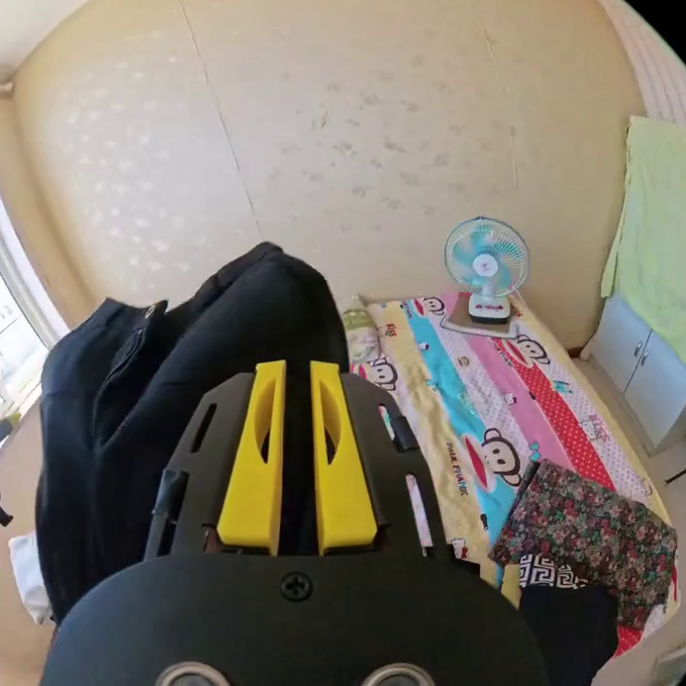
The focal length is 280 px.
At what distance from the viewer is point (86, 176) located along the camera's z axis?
1.197 metres

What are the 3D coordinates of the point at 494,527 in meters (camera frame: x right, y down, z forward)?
(0.486, 0.536, 0.676)

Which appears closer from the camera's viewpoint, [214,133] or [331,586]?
[331,586]

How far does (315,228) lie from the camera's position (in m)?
1.591

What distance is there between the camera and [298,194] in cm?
147.8

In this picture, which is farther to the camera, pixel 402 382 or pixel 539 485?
pixel 402 382

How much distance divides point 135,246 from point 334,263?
1390mm

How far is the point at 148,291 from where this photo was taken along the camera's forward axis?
1.736 meters

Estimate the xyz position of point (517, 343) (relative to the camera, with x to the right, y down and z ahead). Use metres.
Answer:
(0.907, -0.018, 1.320)

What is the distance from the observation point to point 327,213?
1548mm

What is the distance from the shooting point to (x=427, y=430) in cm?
103.0

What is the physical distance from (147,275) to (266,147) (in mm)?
1203

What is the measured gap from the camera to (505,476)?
0.803 metres

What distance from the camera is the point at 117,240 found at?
4.890ft

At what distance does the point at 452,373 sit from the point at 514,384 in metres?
0.286

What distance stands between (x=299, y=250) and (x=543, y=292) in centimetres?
173.3

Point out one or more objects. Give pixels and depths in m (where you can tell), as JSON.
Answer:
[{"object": "colourful cartoon sheet", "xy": [465, 404], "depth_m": 1.093}, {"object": "floral garment", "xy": [593, 523]}, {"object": "green cloth", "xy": [682, 254]}, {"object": "small fan", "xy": [487, 268], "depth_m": 1.330}, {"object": "pants", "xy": [147, 404]}]
